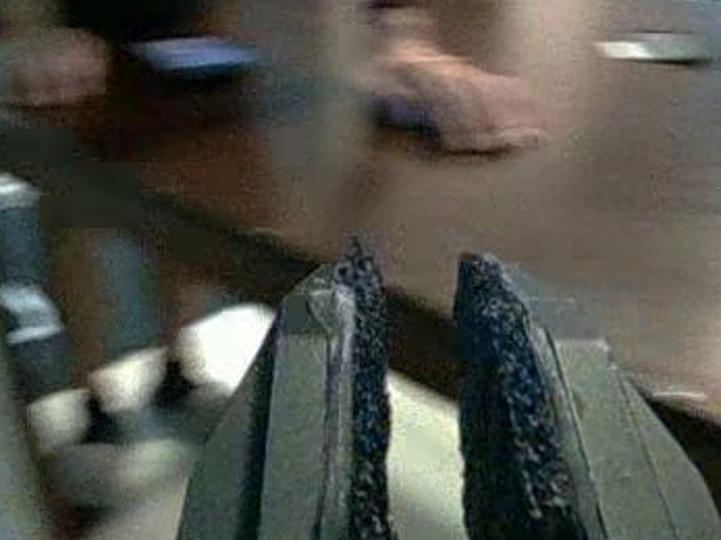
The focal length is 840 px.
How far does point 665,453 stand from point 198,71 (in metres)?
0.744

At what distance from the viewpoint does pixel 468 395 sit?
9.4cm

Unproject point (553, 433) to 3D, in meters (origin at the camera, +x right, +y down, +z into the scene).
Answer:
(0.018, 0.015, 0.079)

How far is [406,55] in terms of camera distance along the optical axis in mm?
660

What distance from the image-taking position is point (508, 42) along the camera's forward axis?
0.830 metres

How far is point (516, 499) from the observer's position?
78 mm

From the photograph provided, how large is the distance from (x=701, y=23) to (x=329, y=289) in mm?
896

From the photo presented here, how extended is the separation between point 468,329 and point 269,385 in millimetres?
25

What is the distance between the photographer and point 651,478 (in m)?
0.077

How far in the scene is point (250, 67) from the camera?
796mm

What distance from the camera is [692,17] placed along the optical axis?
2.929ft

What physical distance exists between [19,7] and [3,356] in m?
0.370

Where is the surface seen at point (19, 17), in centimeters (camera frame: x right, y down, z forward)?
(-35.8, -26.4, 85.1)

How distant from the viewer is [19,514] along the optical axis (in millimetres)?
967

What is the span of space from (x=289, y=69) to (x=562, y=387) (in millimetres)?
730

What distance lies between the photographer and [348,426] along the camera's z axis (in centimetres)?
8.0

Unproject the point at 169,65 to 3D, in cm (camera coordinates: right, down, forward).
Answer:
(-18.6, -19.9, 79.9)
